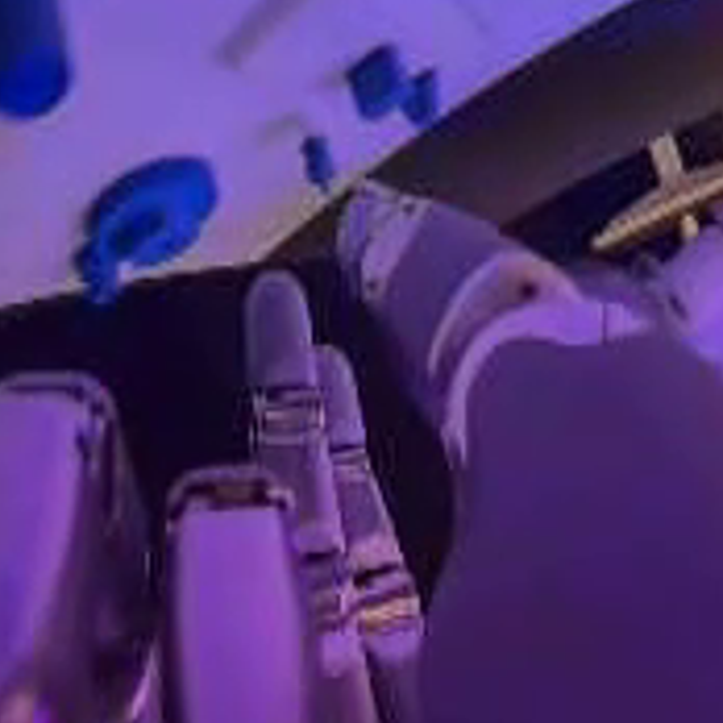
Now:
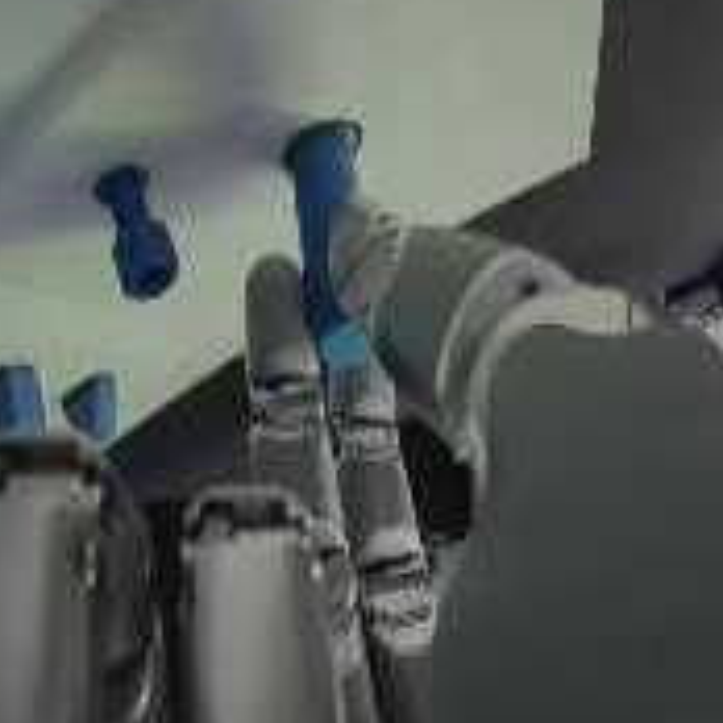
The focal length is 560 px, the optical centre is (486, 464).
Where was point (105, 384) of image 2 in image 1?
[432, 77]
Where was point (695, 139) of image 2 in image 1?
out of view
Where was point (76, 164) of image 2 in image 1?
out of view
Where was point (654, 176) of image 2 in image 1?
out of view
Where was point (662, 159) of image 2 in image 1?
out of view
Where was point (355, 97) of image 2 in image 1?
out of view
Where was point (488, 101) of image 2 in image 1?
out of view
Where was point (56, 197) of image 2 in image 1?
out of view
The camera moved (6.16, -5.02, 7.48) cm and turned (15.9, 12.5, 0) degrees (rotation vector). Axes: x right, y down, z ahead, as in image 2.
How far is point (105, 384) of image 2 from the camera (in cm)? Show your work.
Match in image 1: (432, 77)
Lens distortion: too large to triangulate
Estimated depth: about 17.7 cm
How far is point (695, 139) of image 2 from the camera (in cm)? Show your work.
Match in image 1: out of view, so can't triangulate
Estimated depth: about 25.7 cm
